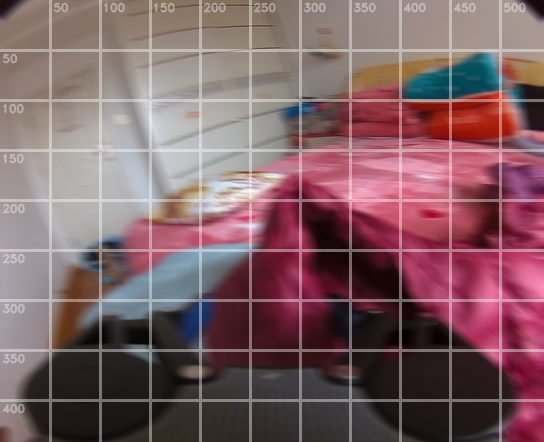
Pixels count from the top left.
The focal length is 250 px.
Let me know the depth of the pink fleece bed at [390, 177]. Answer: 71.4 centimeters.
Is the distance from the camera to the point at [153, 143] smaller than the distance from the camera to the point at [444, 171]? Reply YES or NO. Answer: NO.
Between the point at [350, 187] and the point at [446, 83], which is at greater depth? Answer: The point at [446, 83].
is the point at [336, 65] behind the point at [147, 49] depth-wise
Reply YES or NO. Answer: YES.
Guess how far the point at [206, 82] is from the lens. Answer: 183.0 centimeters.
